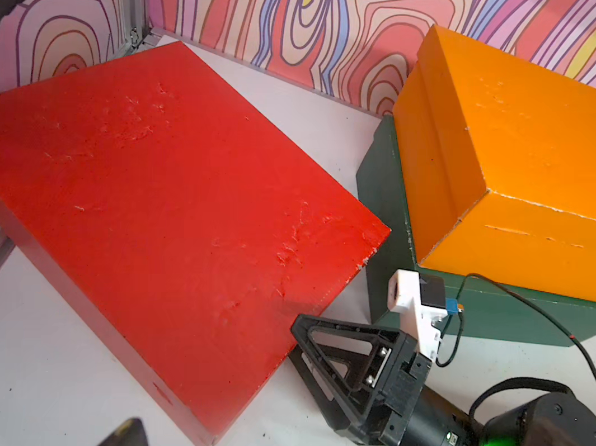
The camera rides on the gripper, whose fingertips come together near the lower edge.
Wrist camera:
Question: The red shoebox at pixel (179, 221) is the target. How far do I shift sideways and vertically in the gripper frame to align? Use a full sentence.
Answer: To line the gripper up with the red shoebox at pixel (179, 221) in its own frame, it should move 13.2 centimeters left and 5.7 centimeters down.

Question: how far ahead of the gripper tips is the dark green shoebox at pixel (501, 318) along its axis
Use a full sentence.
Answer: The dark green shoebox at pixel (501, 318) lies ahead of the gripper tips, along the gripper axis, by 30.7 centimeters.

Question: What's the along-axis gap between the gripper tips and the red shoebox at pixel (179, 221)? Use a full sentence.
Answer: The remaining forward travel before the fingers are even with the red shoebox at pixel (179, 221) is 23.8 centimeters.

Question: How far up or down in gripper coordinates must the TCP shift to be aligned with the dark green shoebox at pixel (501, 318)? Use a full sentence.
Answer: For the arm to point straight at the dark green shoebox at pixel (501, 318), its up/down shift in the end effector's frame is 21.7 centimeters down.

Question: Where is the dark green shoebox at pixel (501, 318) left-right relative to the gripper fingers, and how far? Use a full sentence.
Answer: The side-to-side move that centers the gripper on the dark green shoebox at pixel (501, 318) is 21.4 centimeters right.

